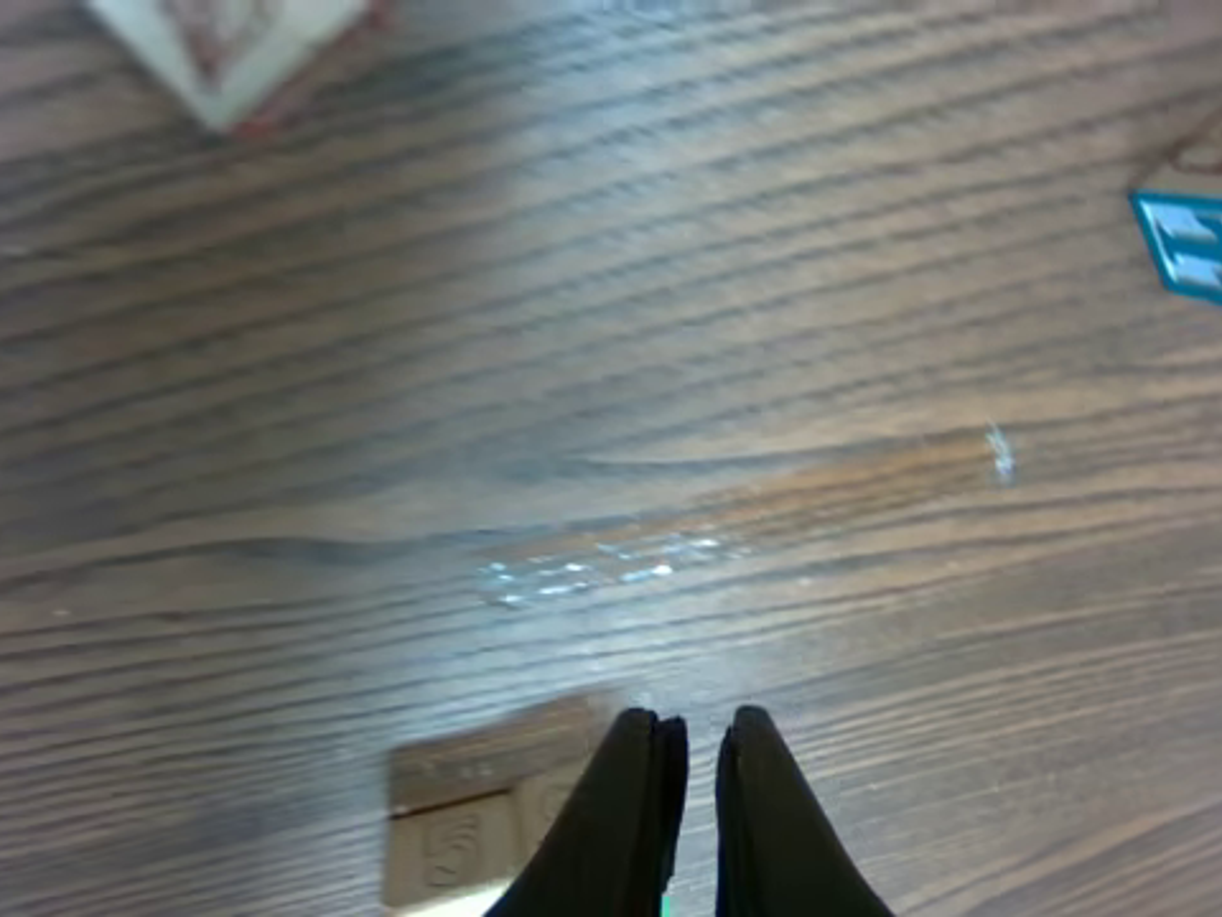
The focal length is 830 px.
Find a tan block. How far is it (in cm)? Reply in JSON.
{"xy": [451, 844], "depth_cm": 19.2}
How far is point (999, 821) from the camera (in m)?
0.26
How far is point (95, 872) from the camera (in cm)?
18.6
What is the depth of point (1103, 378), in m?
0.20
